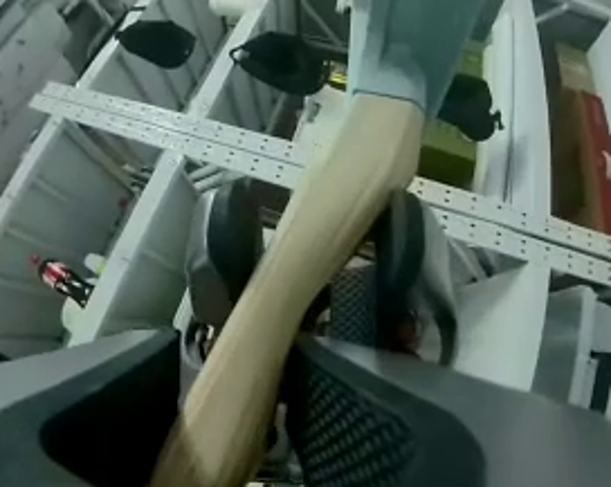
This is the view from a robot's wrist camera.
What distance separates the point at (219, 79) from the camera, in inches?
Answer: 32.9
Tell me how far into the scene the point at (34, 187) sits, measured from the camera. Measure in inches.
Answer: 31.8
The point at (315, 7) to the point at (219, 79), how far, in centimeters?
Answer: 88.7
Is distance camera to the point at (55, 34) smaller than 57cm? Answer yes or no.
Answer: no
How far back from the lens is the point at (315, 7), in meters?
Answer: 1.361
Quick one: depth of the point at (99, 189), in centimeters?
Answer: 111.6
